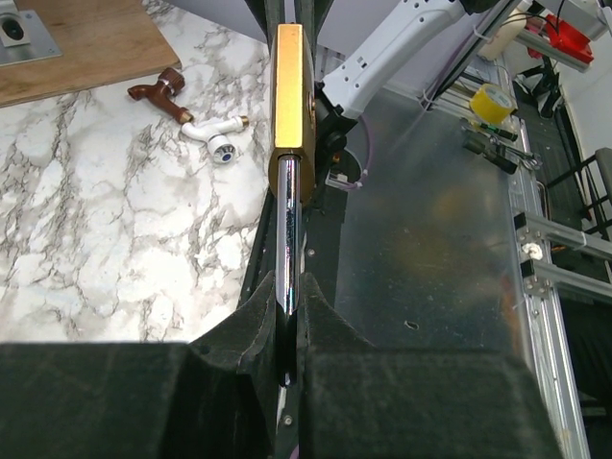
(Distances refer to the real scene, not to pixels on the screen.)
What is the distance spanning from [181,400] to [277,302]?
78mm

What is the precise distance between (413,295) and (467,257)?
155 mm

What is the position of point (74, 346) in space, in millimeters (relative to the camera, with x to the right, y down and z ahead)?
(-21, 11, 34)

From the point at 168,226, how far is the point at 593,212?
2.503 m

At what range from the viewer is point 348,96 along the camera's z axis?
20.45 inches

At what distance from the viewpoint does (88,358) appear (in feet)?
0.109

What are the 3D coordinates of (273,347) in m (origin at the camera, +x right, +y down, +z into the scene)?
(-0.007, 0.024, 0.077)

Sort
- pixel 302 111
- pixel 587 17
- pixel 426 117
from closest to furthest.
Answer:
pixel 302 111, pixel 587 17, pixel 426 117

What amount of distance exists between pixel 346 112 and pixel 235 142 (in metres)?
0.210

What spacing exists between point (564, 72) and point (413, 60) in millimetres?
2634

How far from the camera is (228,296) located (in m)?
0.524

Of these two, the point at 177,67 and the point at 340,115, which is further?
the point at 177,67

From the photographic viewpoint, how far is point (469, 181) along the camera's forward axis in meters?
0.796

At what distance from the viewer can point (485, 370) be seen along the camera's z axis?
0.033m

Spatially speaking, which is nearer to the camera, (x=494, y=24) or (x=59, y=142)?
(x=59, y=142)

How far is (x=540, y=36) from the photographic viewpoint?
1.126m

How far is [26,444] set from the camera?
1.14 inches

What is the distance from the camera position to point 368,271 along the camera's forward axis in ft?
2.023

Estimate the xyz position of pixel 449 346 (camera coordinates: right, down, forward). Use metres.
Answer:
(0.233, 0.190, 0.606)

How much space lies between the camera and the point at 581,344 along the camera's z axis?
807 millimetres

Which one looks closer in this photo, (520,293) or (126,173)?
(126,173)

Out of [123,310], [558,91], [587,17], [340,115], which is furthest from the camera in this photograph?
[558,91]

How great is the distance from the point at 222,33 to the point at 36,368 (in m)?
0.834
